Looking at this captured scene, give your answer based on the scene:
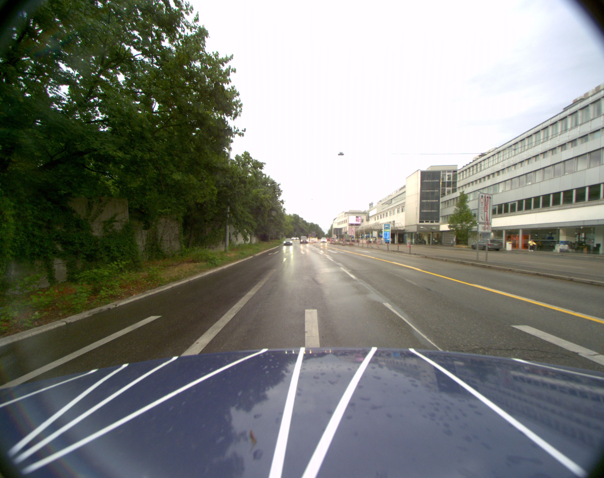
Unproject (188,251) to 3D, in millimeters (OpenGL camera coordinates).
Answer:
(-7589, -701, -14003)

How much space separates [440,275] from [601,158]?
93.3 ft

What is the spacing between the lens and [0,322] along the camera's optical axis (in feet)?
13.8

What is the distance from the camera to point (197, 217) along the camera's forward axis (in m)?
15.3

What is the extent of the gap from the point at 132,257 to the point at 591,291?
51.2 feet

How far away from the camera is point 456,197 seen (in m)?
46.8

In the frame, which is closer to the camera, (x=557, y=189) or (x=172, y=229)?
(x=172, y=229)

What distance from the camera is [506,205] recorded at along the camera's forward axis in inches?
1458

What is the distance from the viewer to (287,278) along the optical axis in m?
8.89

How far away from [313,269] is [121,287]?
7.65 metres

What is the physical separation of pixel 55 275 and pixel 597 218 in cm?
4037

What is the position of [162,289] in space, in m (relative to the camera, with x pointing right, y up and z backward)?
(-4.87, -1.64, -7.35)

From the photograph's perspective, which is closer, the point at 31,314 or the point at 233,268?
the point at 31,314

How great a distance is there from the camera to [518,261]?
45.4 ft

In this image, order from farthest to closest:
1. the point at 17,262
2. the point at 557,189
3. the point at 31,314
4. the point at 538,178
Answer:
1. the point at 538,178
2. the point at 557,189
3. the point at 17,262
4. the point at 31,314

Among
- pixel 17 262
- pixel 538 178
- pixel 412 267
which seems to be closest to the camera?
pixel 17 262

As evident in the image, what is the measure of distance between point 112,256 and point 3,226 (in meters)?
3.98

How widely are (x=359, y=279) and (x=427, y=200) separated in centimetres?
5522

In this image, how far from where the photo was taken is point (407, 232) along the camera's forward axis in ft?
201

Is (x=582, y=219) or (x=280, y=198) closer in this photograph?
(x=582, y=219)

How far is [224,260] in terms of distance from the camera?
13.8 meters

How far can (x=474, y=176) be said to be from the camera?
152 feet

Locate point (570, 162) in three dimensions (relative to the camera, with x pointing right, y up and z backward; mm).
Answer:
(31168, 9197, -24696)
